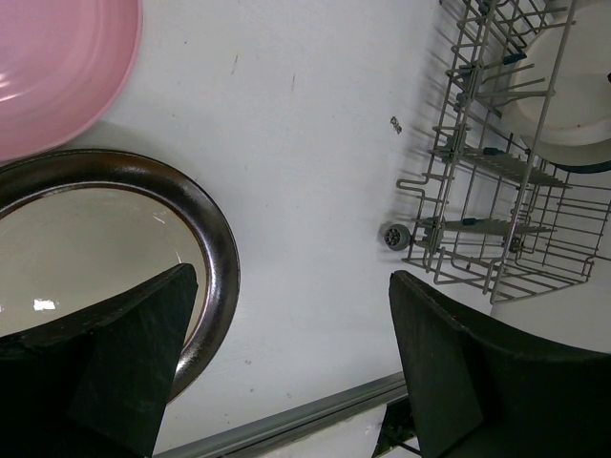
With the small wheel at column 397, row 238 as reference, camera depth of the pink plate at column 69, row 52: closer.
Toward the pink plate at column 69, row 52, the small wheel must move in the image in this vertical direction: up.
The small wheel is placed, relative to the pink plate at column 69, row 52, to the right in this shot.
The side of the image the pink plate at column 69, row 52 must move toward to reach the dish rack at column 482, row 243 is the right.
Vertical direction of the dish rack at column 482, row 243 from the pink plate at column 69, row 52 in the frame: down
